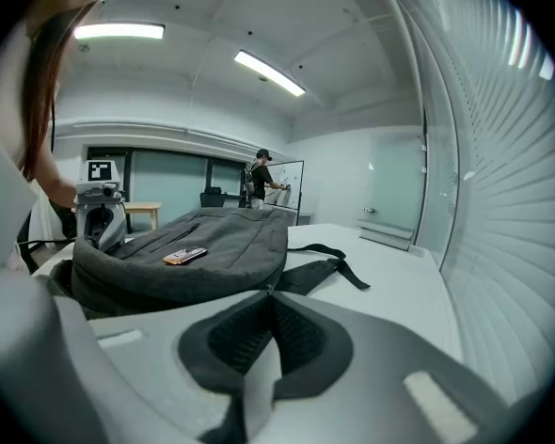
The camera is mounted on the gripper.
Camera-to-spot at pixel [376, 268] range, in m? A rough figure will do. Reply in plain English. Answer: From the lens, the spot at pixel [376, 268] is about 0.3 m away.
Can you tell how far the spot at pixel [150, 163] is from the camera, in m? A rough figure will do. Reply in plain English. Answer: Measured from the camera, the spot at pixel [150, 163] is 2.1 m away.
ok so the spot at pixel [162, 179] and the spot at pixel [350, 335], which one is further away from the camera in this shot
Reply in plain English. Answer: From the camera's viewpoint, the farther of the spot at pixel [162, 179] and the spot at pixel [350, 335] is the spot at pixel [162, 179].
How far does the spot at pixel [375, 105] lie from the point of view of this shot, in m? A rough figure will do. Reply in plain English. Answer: From the look of it, the spot at pixel [375, 105] is 1.9 m from the camera.
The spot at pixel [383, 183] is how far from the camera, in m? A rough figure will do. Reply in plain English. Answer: The range from the camera to the spot at pixel [383, 183] is 2.0 m.
